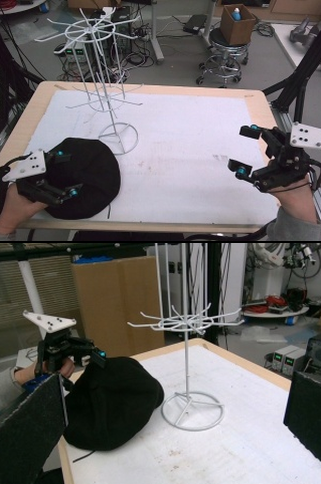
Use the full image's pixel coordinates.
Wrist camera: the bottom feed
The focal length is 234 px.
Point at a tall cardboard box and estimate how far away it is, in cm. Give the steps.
Location: (110, 302)
Edge pixels: (80, 313), (157, 303)
Span in pixels = sqrt((157 - 80)**2 + (313 - 303)**2) = 78 px
Real span ~ 70.7 cm
Distance from the camera = focal length * real span / span in pixels = 234 * 70.7 / 78 = 212.1 cm
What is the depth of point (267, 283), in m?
2.982
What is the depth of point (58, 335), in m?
0.435
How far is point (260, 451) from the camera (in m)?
0.406
